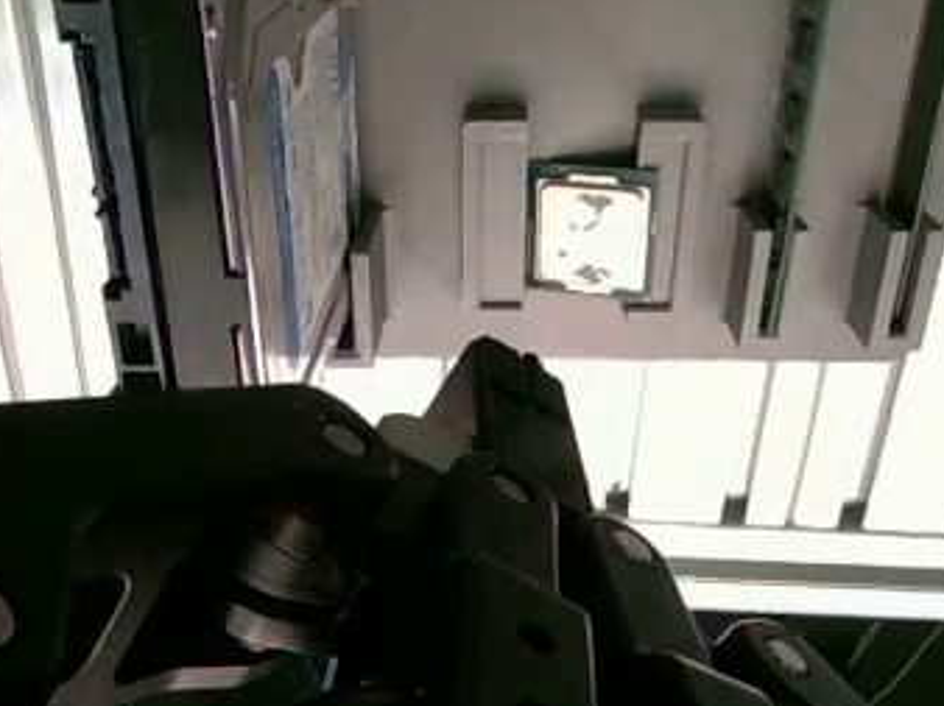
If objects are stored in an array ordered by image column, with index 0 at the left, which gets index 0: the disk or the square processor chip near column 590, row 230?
the disk
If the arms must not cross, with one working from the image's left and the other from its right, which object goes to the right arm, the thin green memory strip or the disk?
the thin green memory strip
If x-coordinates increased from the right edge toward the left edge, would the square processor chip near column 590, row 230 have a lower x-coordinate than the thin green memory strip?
no
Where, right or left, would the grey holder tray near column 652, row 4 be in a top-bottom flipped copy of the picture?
right
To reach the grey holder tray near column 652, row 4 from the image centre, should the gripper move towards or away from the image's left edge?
away from
